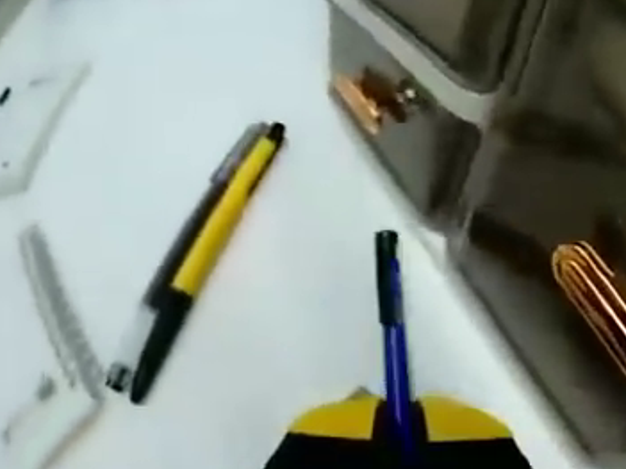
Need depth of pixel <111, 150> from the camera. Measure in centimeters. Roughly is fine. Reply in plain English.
Looking through the camera, pixel <111, 150> is about 21 cm away.
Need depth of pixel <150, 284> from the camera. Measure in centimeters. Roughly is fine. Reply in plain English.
Looking through the camera, pixel <150, 284> is about 16 cm away.
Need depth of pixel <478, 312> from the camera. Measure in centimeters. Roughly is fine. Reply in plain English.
Looking through the camera, pixel <478, 312> is about 13 cm away.
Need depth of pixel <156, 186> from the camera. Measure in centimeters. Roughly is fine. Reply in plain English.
Looking through the camera, pixel <156, 186> is about 19 cm away.
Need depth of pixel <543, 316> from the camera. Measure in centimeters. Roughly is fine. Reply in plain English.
Looking through the camera, pixel <543, 316> is about 10 cm away.
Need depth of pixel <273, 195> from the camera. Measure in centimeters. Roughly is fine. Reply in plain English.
Looking through the camera, pixel <273, 195> is about 17 cm away.
